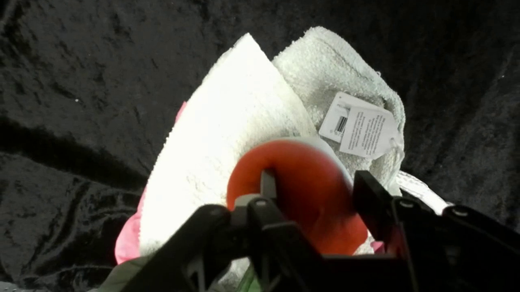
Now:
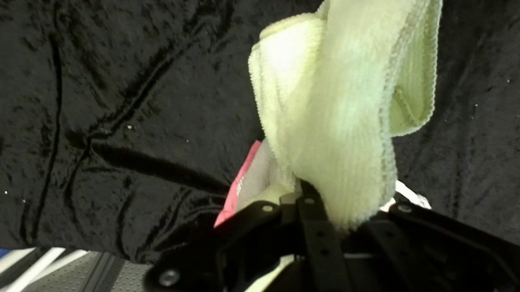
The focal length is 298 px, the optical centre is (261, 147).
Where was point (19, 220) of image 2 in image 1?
out of view
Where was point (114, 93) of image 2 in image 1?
out of view
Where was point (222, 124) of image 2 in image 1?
[129, 74]
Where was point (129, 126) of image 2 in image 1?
out of view
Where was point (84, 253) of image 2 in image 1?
hidden
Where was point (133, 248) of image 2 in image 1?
[16, 266]
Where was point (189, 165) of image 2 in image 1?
[83, 142]
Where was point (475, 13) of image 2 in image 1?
out of view
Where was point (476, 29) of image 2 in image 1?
out of view
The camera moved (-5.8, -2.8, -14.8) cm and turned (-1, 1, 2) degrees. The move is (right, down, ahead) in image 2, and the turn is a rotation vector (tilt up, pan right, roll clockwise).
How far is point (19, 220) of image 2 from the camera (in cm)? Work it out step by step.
Same point in image 1: out of view, so can't triangulate
Depth ≈ 44.1 cm
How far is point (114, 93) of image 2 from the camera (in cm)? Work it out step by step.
Same point in image 1: out of view, so can't triangulate
Depth ≈ 36.4 cm
